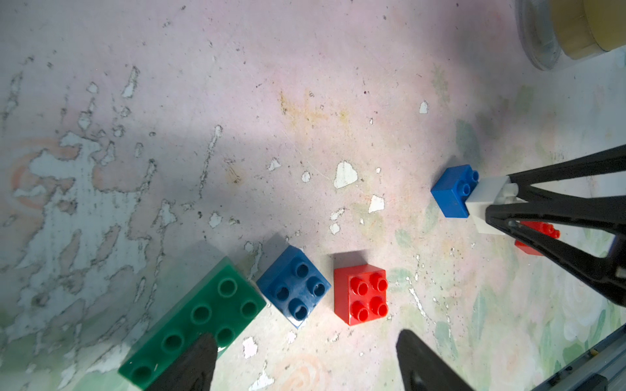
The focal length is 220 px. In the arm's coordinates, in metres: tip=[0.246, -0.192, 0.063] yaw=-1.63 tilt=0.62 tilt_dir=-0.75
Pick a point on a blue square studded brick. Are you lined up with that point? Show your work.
Blue square studded brick: at (292, 284)
Going straight down, the gripper lands at: (284, 306)
Error right in the image ≈ 0.005 m
Error up in the image ≈ 0.010 m
Image right, in the arm's axes = (cos(yaw), sin(yaw)) = (cos(-1.63), sin(-1.63)) = (-0.059, -0.998)
Image up, in the arm's axes = (-sin(yaw), cos(yaw)) = (0.998, -0.059)
Move = error right × image right + error up × image up = 0.005 × (-0.059, -0.998) + 0.010 × (0.998, -0.059) = (0.010, -0.006) m
New position = tip + move = (0.246, -0.192) + (0.010, -0.006) = (0.256, -0.198) m
Distance to move = √(0.010² + (-0.006)²) = 0.012 m
Lined up (within 0.02 m)? 0.012 < 0.02, so yes
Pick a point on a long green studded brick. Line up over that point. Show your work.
Long green studded brick: at (222, 303)
Going straight down, the gripper lands at: (284, 306)
Error right in the image ≈ -0.032 m
Error up in the image ≈ 0.007 m
Image right, in the arm's axes = (cos(yaw), sin(yaw)) = (cos(-1.63), sin(-1.63)) = (-0.059, -0.998)
Image up, in the arm's axes = (-sin(yaw), cos(yaw)) = (0.998, -0.059)
Move = error right × image right + error up × image up = -0.032 × (-0.059, -0.998) + 0.007 × (0.998, -0.059) = (0.009, 0.032) m
New position = tip + move = (0.246, -0.192) + (0.009, 0.032) = (0.255, -0.160) m
Distance to move = √(0.009² + 0.032²) = 0.033 m
Already lined up (within 0.02 m)? 0.033 ≥ 0.02, so no
